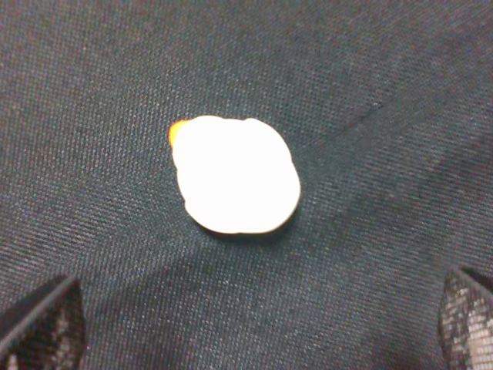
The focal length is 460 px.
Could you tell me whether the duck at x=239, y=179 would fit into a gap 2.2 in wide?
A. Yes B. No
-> A. Yes
